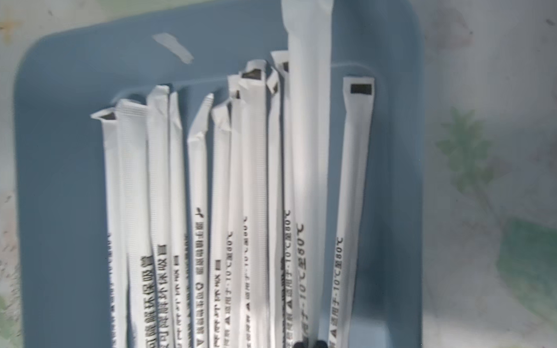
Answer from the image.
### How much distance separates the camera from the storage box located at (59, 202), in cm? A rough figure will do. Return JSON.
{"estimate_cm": 16}

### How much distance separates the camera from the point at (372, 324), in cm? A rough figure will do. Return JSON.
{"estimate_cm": 12}

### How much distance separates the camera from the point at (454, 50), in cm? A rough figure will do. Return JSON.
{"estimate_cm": 12}

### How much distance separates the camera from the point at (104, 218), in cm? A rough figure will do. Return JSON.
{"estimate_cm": 17}

